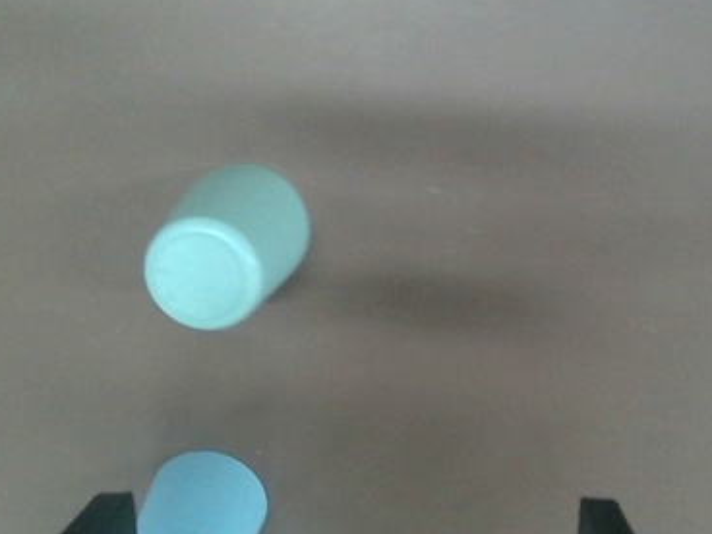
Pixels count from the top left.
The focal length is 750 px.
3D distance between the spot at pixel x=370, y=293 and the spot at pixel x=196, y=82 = 15.3 cm
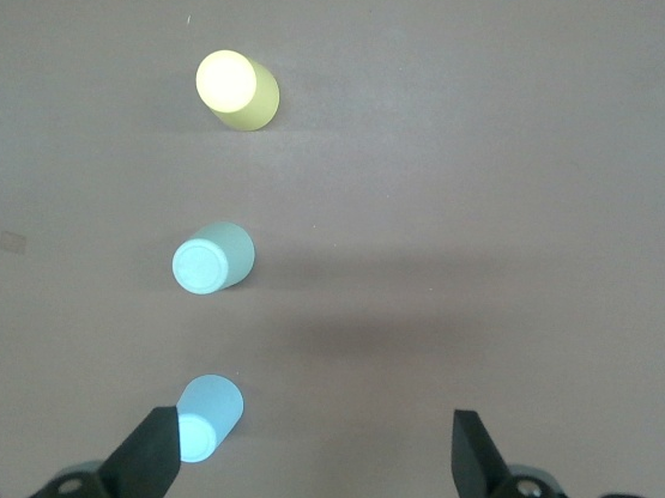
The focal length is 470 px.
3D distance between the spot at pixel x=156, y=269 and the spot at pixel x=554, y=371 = 49.1 cm
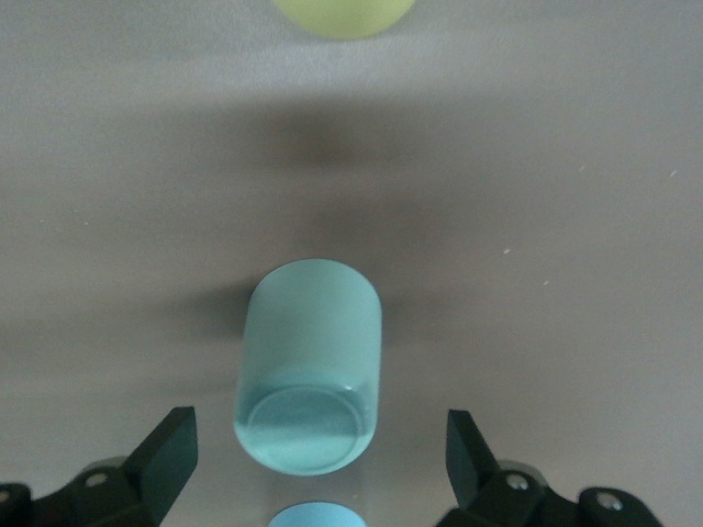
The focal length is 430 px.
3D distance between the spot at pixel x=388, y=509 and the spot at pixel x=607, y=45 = 31.2 cm
